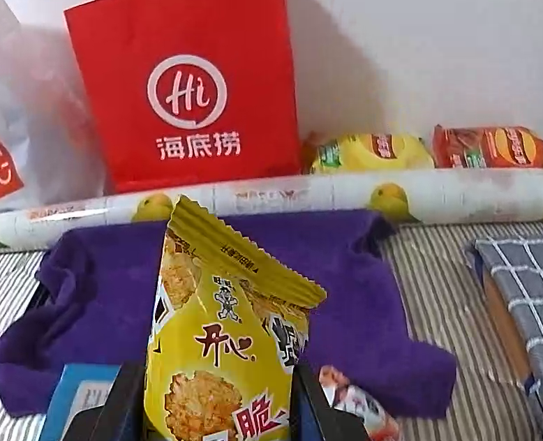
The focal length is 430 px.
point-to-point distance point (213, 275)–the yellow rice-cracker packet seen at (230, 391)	2.6cm
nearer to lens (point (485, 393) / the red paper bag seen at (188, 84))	point (485, 393)
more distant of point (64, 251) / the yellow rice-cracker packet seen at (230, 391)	point (64, 251)
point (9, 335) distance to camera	31.5cm
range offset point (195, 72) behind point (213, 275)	33.0cm
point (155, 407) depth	8.5cm
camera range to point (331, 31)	51.5cm
